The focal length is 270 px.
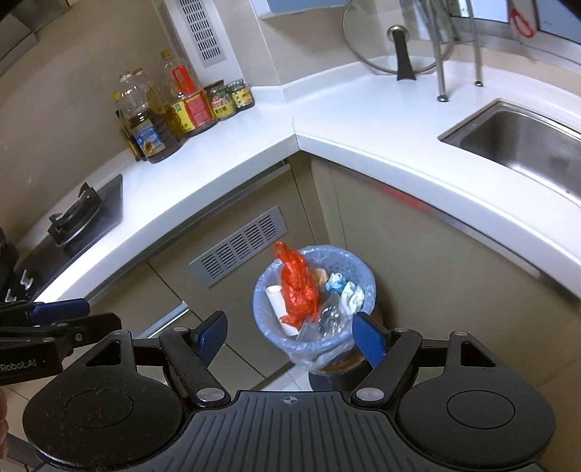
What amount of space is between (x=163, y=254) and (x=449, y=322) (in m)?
0.56

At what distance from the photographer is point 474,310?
1.155 feet

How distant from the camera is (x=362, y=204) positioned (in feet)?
1.61

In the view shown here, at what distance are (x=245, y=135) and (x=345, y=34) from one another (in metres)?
0.46

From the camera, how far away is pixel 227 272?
58.7 cm

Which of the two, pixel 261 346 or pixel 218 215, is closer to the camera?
pixel 218 215

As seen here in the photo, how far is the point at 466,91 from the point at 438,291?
0.51 metres

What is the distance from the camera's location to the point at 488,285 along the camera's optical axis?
30.1cm

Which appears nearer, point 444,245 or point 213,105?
point 444,245

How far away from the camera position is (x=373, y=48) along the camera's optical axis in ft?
2.29

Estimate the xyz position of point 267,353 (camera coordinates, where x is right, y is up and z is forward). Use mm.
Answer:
(-61, -335, 826)

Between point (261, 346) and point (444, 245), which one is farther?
point (261, 346)

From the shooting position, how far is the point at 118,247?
40.8 centimetres

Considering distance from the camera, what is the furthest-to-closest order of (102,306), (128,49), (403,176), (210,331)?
1. (128,49)
2. (102,306)
3. (403,176)
4. (210,331)

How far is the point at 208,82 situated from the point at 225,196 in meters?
0.51

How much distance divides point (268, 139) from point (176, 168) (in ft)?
0.75

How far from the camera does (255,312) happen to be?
20.74 inches

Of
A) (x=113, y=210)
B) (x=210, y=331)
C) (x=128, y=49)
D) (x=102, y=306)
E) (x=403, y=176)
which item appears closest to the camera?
(x=210, y=331)

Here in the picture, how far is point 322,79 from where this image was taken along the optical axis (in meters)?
0.67

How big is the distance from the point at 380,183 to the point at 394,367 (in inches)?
14.97

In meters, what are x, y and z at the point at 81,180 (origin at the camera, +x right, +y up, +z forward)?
(-0.733, 0.245, 0.746)

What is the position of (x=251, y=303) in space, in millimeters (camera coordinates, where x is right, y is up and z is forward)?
(-89, -138, 676)

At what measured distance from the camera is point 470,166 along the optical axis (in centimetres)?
28.3
